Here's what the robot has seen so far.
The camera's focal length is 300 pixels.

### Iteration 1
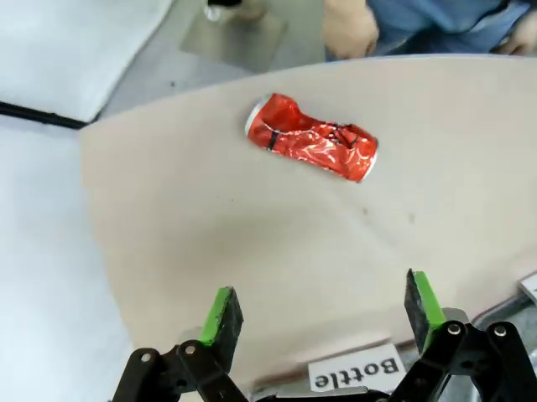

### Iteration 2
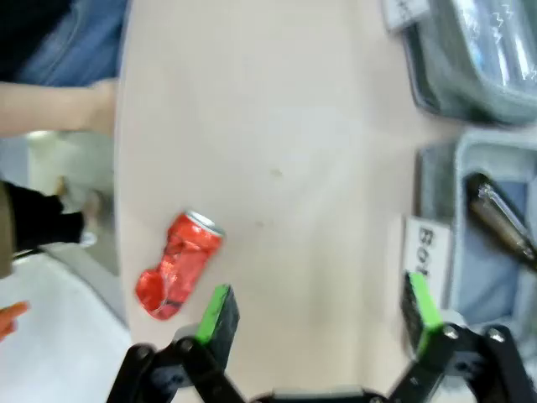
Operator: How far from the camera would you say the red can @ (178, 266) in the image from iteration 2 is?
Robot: 29.8 centimetres
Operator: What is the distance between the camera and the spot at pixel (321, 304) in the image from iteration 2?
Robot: 34.4 centimetres
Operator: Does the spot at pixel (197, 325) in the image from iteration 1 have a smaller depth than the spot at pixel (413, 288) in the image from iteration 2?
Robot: no
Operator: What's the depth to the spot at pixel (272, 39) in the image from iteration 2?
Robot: 31.8 centimetres
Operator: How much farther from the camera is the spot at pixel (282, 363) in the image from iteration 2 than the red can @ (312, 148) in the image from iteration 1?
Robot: 6.4 centimetres
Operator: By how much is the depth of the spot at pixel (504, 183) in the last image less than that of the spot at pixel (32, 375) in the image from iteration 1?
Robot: 13.7 centimetres
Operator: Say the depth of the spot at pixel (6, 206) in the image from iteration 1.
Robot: 56.2 centimetres
